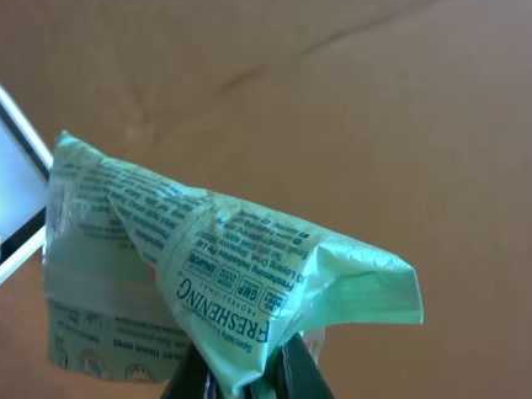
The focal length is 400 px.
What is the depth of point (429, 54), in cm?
25.4
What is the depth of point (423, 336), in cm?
40.2
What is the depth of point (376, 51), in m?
0.250
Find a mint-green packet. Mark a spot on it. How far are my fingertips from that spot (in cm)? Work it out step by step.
Where the fingertips would meet: at (246, 351), depth ≈ 9.5 cm
Mint-green packet: at (264, 276), depth ≈ 7.9 cm
Forward = object depth - fingertip depth = 7.9 - 9.5 = -1.6 cm
Right of the fingertips ≈ 0.3 cm
Down from the fingertips ≈ -2.1 cm
Total distance = √(forward² + right² + down²) = √((-1.6)² + 0.3² + (-2.1)²) = 2.7 cm
